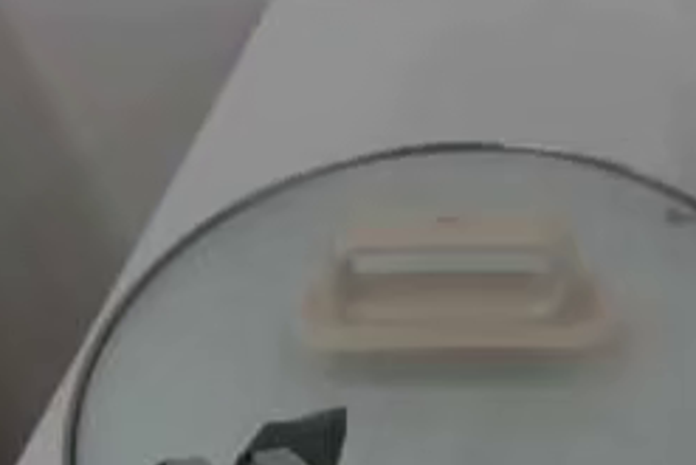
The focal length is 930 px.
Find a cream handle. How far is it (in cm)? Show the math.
Position in the image: (460, 300)
Edge pixels: (310, 288), (598, 283)
Apparent size = √((598 − 310)² + (288 − 283)²) = 288 px
Actual size ≈ 10.5 cm
Depth = focal length × actual size / apparent size = 930 × 10.5 / 288 = 33.9 cm
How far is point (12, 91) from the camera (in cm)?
68.6
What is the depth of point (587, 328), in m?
0.330
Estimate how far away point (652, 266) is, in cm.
39.7
